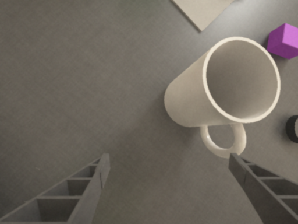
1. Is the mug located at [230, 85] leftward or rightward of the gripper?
right
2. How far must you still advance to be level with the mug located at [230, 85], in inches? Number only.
3.7
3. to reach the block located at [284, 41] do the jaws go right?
yes
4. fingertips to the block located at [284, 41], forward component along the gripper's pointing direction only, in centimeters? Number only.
16.5
